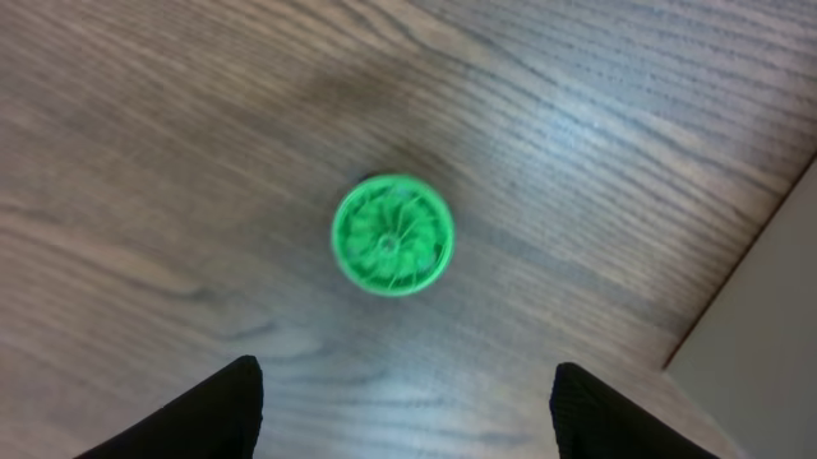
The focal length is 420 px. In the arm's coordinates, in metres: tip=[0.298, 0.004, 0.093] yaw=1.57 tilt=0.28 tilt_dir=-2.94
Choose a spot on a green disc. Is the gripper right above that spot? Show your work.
Green disc: at (392, 227)
Going straight down, the gripper lands at: (418, 278)
Offset right in the image ≈ -0.011 m
Offset up in the image ≈ 0.021 m
Image right, in the arm's axes = (cos(yaw), sin(yaw)) = (cos(1.57), sin(1.57)) = (0.001, 1.000)
Image up, in the arm's axes = (-sin(yaw), cos(yaw)) = (-1.000, 0.001)
Move = offset right · image right + offset up · image up = -0.011 · (0.001, 1.000) + 0.021 · (-1.000, 0.001) = (-0.021, -0.011) m
New position = tip + move = (0.298, 0.004) + (-0.021, -0.011) = (0.277, -0.007) m
Length of the move = √((-0.021)² + (-0.011)²) = 0.024 m
Lined up (within 0.02 m)? 0.024 ≥ 0.02, so no
